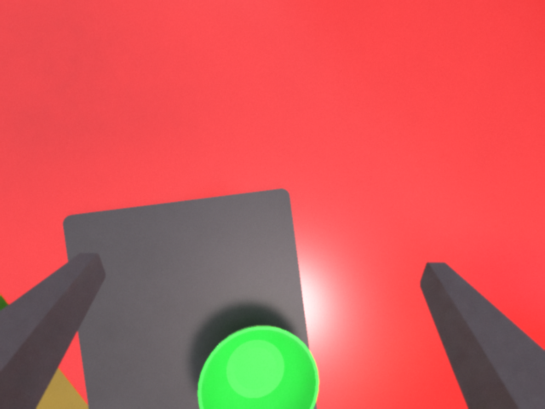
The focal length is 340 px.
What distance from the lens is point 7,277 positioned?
332 millimetres

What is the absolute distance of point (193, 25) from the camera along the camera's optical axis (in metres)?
0.361

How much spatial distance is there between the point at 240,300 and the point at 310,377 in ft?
0.346

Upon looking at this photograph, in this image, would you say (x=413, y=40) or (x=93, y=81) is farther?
(x=413, y=40)

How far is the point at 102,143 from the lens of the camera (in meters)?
0.346

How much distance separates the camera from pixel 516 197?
42.4cm

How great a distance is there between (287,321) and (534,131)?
38.7 centimetres

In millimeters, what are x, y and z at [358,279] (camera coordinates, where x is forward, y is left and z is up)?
(390, -98, -87)

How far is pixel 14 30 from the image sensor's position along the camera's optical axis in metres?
0.334

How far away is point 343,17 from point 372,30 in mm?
37

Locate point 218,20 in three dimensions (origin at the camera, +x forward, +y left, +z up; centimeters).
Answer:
(36.5, 5.8, 19.8)

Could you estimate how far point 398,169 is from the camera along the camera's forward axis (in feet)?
1.308

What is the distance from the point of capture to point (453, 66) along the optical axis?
41.0 cm

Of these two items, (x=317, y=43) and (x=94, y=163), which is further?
(x=317, y=43)

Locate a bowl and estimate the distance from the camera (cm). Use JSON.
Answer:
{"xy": [259, 372], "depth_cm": 36.5}

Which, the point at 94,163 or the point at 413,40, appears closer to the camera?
the point at 94,163

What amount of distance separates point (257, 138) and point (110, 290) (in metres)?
0.219

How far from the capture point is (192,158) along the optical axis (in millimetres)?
361
